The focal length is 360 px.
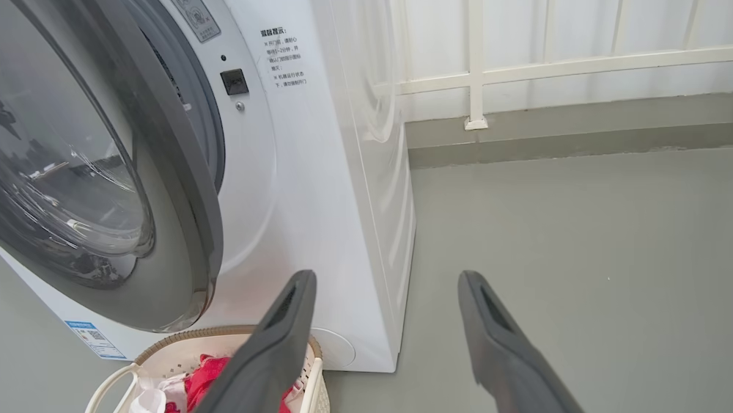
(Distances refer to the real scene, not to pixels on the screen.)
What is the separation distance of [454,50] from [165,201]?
105.2 centimetres

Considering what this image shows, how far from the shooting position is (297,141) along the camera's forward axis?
35.6 cm

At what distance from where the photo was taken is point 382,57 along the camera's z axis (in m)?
0.555

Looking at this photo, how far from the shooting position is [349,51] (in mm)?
382

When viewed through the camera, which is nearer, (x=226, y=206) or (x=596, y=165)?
(x=226, y=206)

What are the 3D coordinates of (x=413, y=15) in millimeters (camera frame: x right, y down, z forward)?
(139, -567, 1083)

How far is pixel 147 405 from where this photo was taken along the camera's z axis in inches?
17.39

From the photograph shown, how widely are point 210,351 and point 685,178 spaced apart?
109.6cm

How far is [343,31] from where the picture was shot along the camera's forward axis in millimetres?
365

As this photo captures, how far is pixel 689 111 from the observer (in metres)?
0.985

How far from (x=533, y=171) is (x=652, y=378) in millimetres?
630

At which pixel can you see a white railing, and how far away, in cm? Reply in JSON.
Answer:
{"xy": [566, 62], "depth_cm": 104.7}

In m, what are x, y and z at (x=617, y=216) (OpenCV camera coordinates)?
(0.556, 0.023, 0.775)

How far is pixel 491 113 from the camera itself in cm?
125.1

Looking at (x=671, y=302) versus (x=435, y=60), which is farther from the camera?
(x=435, y=60)

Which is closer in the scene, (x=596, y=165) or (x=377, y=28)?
(x=377, y=28)

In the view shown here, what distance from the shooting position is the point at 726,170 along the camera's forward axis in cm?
83.1

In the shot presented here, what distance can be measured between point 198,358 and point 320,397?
22.5 cm
